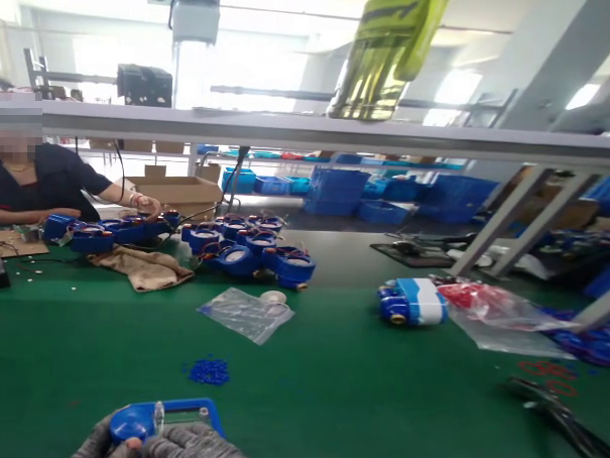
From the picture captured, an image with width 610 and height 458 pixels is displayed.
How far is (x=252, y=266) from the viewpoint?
2.677ft

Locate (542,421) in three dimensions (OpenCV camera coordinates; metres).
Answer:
(0.364, 0.409, 0.596)

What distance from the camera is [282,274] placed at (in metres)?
0.819

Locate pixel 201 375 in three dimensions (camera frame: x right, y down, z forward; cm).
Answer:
(-14.8, 30.3, 43.3)

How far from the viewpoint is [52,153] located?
0.995 meters

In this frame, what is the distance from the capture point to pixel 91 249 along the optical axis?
0.765 meters

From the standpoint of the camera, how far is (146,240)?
0.988 metres

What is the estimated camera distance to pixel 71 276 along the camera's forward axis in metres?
0.657

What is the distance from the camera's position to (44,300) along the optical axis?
0.537m

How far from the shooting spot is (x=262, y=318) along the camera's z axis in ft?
2.061

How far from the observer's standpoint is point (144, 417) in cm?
23.5

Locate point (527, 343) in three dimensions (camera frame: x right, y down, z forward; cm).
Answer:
(47.3, 35.1, 87.4)
